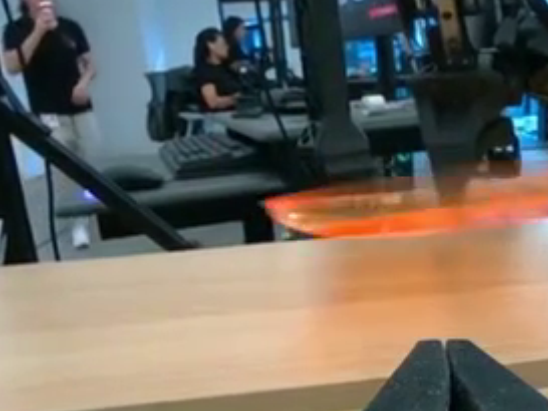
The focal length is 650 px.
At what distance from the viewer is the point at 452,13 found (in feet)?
1.267

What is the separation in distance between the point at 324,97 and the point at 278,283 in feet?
1.319

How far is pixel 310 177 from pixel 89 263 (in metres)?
0.360

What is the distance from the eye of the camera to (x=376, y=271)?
1.149 feet

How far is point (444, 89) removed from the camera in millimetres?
399

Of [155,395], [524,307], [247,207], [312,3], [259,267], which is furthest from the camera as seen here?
[247,207]

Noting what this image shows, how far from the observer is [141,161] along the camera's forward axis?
124.4cm

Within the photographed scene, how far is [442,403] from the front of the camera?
0.075 meters

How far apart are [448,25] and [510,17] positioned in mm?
58

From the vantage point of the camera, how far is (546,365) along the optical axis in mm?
226

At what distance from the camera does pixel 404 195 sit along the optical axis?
0.419 m

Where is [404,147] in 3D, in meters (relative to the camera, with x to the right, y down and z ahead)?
(0.232, -0.103, 1.129)

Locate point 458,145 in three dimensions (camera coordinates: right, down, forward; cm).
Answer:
(12.0, -3.9, 41.0)

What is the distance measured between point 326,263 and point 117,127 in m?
4.546

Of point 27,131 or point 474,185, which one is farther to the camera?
point 27,131

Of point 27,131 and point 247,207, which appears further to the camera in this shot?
point 247,207

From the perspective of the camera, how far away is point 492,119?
1.346ft

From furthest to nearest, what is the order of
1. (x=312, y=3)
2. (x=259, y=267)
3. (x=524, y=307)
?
(x=312, y=3) > (x=259, y=267) > (x=524, y=307)

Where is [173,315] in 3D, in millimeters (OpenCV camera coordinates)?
(-46, 53, 319)

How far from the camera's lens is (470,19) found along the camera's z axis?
39.2 cm

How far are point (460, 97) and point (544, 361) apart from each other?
217 mm

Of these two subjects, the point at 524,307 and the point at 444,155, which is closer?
the point at 524,307

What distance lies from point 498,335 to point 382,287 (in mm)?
84
